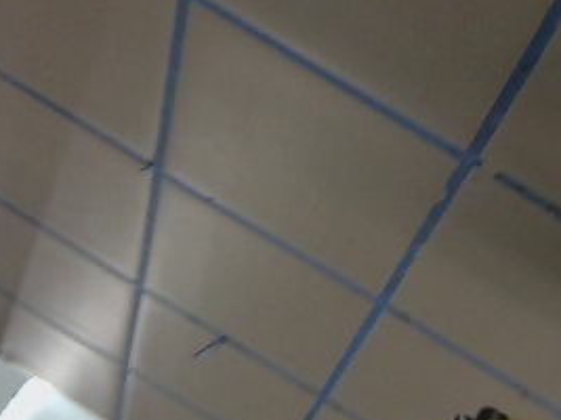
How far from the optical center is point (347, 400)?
1.083 m

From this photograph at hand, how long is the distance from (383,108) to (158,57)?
20.2cm

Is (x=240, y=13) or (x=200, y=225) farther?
(x=200, y=225)

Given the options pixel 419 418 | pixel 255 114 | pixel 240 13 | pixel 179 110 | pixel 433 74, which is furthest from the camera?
pixel 419 418

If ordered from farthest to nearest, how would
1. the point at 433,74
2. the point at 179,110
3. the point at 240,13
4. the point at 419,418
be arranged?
1. the point at 419,418
2. the point at 179,110
3. the point at 240,13
4. the point at 433,74

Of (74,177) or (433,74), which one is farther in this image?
(74,177)

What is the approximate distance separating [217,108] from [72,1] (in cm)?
14.0

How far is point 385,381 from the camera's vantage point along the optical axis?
3.298ft

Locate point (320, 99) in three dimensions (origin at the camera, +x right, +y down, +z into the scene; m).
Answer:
(0.030, -0.082, 0.732)

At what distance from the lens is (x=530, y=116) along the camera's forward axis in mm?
630

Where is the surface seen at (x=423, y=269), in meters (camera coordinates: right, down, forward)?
(0.121, 0.051, 0.824)

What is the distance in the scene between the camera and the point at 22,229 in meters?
1.183

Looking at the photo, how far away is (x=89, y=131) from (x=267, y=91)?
0.245m

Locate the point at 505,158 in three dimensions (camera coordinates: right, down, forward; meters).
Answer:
(0.157, -0.036, 0.672)

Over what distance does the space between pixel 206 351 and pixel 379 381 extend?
248mm

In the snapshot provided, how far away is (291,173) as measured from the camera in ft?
2.698

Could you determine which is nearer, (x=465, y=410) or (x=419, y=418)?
(x=465, y=410)

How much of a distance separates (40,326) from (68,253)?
0.259 m

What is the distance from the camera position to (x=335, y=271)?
0.900 m

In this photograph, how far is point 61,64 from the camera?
2.886 feet

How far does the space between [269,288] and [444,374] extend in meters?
0.192

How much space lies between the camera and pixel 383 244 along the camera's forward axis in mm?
827

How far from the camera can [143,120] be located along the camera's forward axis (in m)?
0.880
